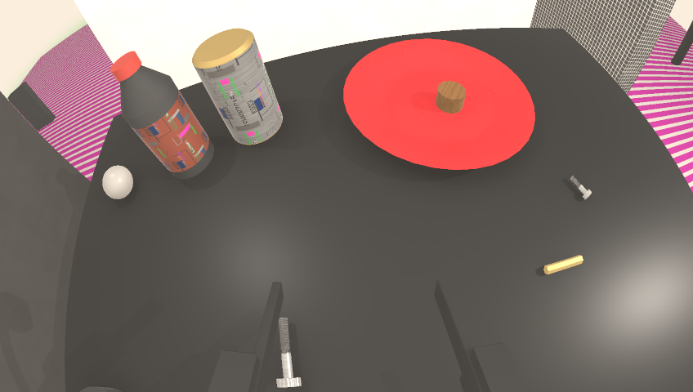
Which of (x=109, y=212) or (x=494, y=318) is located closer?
(x=494, y=318)

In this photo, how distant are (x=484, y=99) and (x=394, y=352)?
0.301 m

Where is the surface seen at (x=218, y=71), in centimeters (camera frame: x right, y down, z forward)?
(-11.6, -11.3, 25.0)

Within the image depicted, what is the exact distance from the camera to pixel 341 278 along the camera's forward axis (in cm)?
25.9

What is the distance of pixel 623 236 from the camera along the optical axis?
23.7cm

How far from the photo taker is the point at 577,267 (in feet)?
0.763

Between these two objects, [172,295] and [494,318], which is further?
[172,295]

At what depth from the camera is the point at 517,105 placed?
1.045ft

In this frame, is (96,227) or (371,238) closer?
(371,238)

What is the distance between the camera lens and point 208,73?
0.252 m

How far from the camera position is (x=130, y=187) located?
1.063 feet

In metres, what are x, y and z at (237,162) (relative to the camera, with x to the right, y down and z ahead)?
(-0.124, -0.038, 0.336)

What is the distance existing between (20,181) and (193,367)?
1.685ft

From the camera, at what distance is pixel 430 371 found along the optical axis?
0.211 m

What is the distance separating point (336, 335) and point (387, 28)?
1.756ft

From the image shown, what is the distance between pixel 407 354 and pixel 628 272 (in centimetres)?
24.6

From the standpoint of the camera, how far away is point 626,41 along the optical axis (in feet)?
2.040
